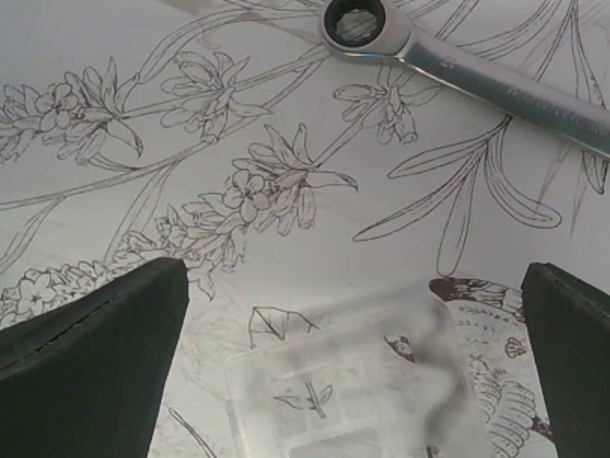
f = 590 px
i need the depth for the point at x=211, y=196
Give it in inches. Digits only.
10.1
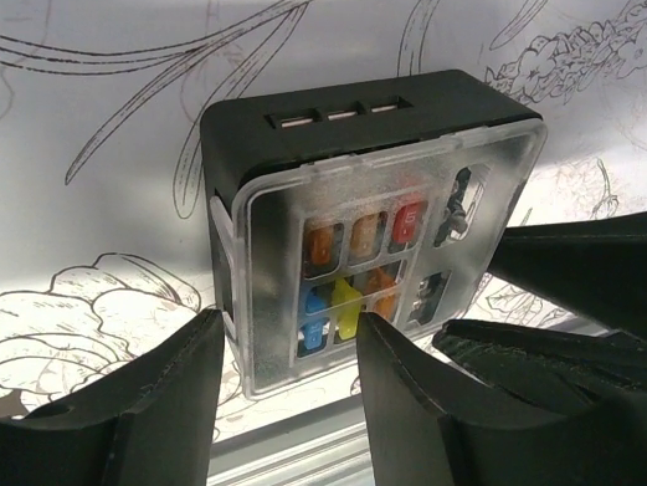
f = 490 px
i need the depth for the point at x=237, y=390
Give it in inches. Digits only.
8.4
